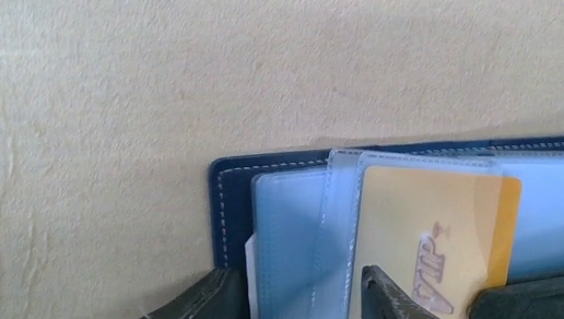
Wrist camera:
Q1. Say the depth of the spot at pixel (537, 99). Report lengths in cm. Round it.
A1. approx. 18 centimeters

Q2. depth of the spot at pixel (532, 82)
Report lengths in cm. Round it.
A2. approx. 17 centimeters

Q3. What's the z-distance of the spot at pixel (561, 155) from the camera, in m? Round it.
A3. approx. 0.17 meters

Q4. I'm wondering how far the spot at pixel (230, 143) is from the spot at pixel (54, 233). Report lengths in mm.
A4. approx. 57 millimeters

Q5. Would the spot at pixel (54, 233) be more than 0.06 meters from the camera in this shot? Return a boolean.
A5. true

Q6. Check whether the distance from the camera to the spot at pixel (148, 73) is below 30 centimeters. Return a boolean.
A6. true

